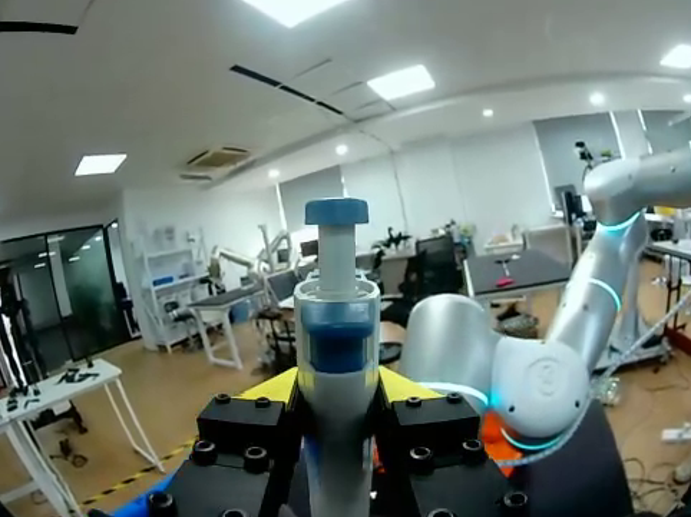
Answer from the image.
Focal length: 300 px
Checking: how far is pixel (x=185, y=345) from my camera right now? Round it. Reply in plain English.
The depth of pixel (x=185, y=345) is 4.01 meters.
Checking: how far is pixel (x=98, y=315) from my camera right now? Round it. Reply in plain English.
The depth of pixel (x=98, y=315) is 4.16 meters.
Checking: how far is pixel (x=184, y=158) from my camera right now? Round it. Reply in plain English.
The depth of pixel (x=184, y=158) is 3.49 meters.
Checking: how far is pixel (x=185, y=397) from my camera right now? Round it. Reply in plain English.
The depth of pixel (x=185, y=397) is 2.39 meters.
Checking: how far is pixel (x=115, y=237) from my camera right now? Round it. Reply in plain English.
The depth of pixel (x=115, y=237) is 4.65 meters.
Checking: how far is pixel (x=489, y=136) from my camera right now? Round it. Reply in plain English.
The depth of pixel (x=489, y=136) is 4.41 meters.
